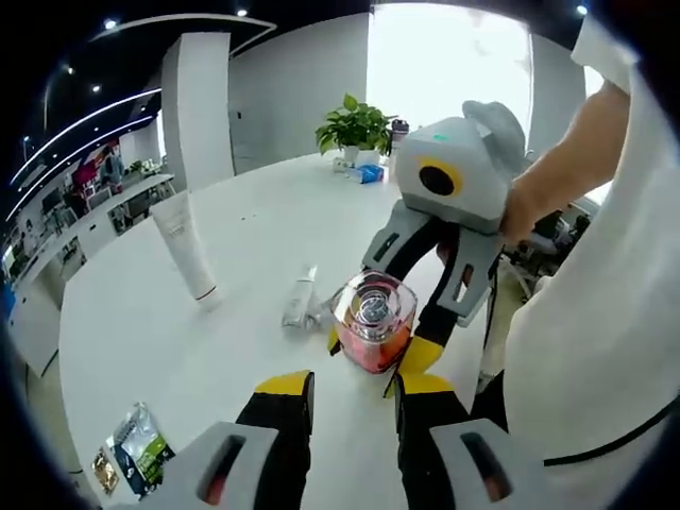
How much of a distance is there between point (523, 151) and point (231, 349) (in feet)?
1.173

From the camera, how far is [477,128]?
0.321 ft

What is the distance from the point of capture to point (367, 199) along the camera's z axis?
26.22 inches

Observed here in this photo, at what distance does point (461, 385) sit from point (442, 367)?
0.115 feet

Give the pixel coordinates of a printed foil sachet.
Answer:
(136, 446)

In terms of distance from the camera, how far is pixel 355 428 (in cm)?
18.5

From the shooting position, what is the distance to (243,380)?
8.63 inches

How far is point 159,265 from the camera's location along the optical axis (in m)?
0.391

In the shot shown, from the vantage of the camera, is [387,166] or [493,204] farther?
[387,166]

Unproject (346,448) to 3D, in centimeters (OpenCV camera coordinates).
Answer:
(-0.3, 17.5, 16.8)

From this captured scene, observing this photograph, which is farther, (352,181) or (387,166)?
(387,166)

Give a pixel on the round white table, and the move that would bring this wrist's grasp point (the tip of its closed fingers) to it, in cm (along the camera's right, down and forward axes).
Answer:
(191,351), offset (-21.7, 6.3, 11.6)

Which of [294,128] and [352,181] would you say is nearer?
[352,181]

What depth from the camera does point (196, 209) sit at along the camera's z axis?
644 millimetres

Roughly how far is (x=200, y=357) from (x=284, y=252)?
256mm

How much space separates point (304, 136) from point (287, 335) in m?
2.828

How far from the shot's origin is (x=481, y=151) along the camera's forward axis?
9.3 cm

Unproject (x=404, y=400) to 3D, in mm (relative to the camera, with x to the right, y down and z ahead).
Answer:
(22, 54, 80)

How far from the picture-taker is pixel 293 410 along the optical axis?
2.82 inches

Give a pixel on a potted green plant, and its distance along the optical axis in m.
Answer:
(356,128), 0.829 m
